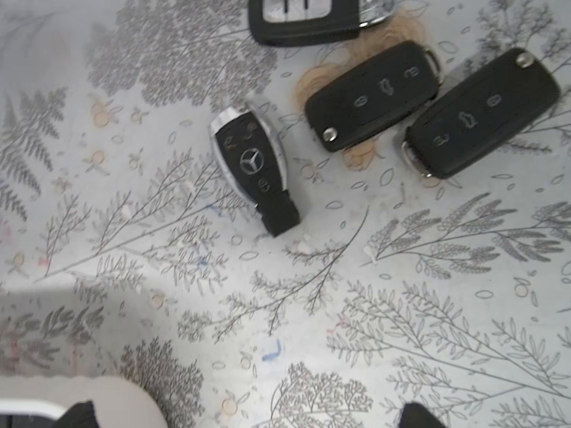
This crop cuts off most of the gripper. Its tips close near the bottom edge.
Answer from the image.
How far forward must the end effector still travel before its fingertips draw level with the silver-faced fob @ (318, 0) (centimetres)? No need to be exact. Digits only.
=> 16
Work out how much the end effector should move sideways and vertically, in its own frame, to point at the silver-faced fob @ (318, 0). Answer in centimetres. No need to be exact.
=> right 4; up 11
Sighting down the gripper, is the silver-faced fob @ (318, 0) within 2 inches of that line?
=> no
